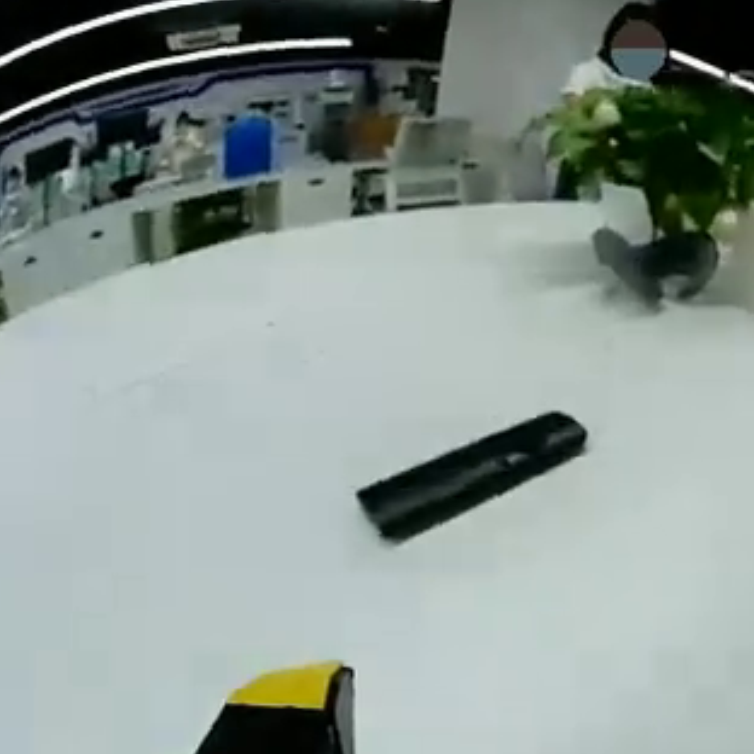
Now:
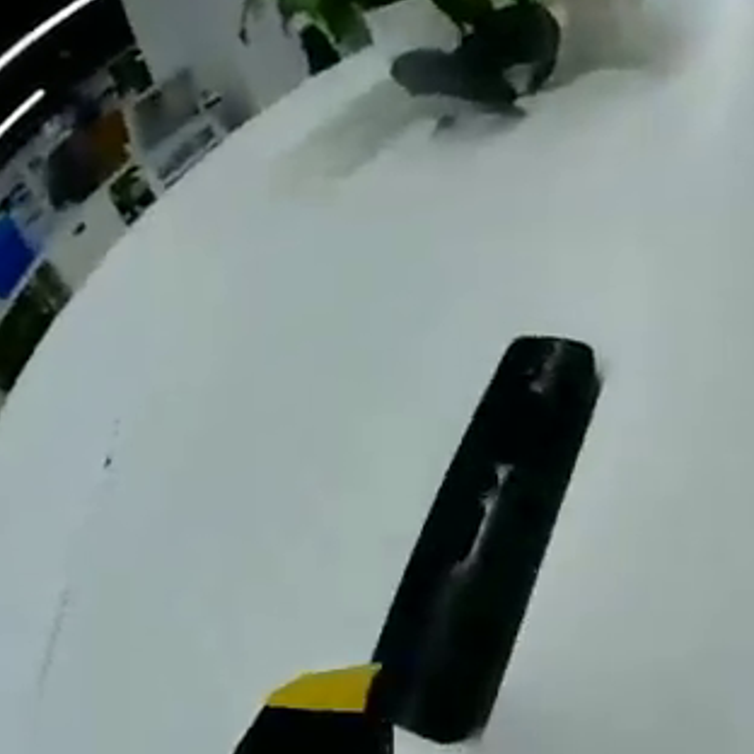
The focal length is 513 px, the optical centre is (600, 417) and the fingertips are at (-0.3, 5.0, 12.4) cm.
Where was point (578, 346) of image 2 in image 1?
[583, 432]
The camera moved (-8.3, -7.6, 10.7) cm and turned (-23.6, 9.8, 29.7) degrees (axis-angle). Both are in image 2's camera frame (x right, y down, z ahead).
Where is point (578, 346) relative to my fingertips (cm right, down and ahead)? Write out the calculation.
Match in image 1: (583, 432)
Lens distortion: small
Corrected for the turn = (583, 432) rotated by (23.6, -9.8, -29.7) degrees = (445, 250)
Parallax in x = 445 − 578 = -133 px
Pixels from centre = 445 − 600 = -155 px
Depth = (focal length × move right − pixels from centre × move ahead) / parallax = (513 × (-8.3) − (-155) × 10.7) / (-133) = (-4257.9 − (-1658.5)) / (-133) = -2599.4 / (-133) = 19.5 cm
Right of the camera = (x − centre x) × depth / focal length = (578 − 600) × 19.5 / 513 = -0.8 cm
Down from the camera = (y − centre y) × depth / focal length = (346 − 417) × 19.5 / 513 = -2.7 cm
From the fingertips = (right, down, depth) − fingertips = (-0.8, -2.7, 19.5) − (-0.3, 5.0, 12.4) = (-0.5, -7.7, 7.1) cm
Between the fingers? no
